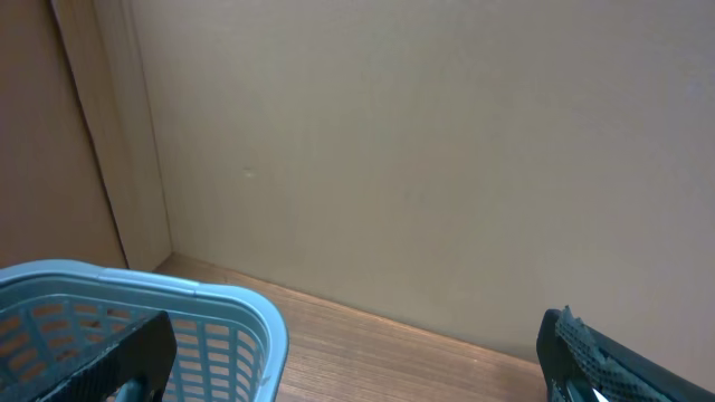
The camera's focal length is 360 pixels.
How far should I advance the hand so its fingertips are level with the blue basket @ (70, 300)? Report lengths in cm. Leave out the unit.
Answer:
22.2
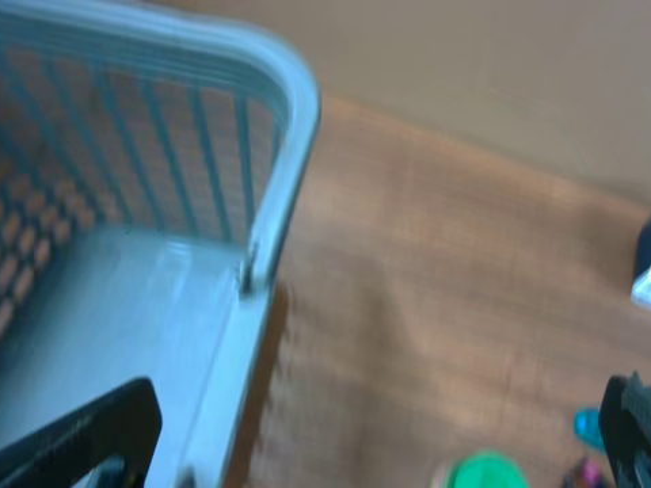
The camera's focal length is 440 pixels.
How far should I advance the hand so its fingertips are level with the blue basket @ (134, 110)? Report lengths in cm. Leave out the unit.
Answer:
27.8
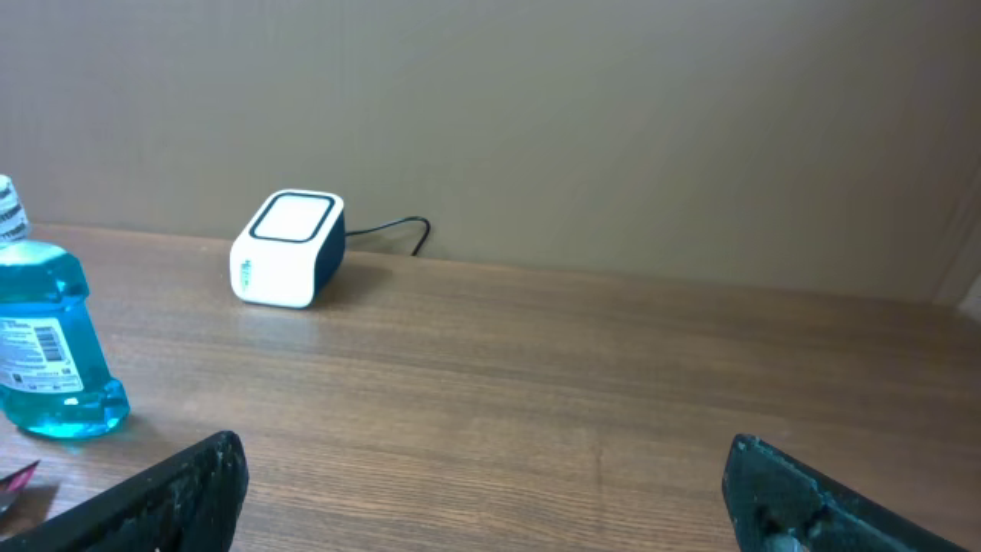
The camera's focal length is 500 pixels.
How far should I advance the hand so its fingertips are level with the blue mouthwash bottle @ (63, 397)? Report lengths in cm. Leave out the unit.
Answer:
18.4
